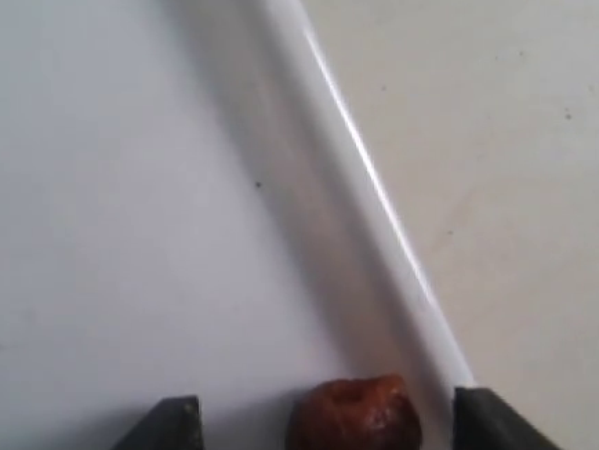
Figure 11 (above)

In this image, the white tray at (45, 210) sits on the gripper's left.
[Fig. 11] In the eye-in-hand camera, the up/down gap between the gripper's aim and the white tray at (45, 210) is forty millimetres up.
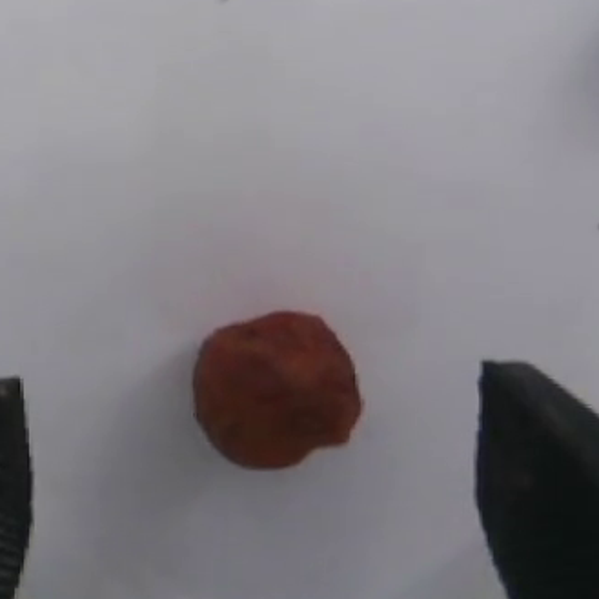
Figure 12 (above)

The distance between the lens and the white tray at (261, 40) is one hundred thirty-seven millimetres.
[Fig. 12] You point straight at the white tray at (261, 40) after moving two millimetres right and forty-six millimetres up.
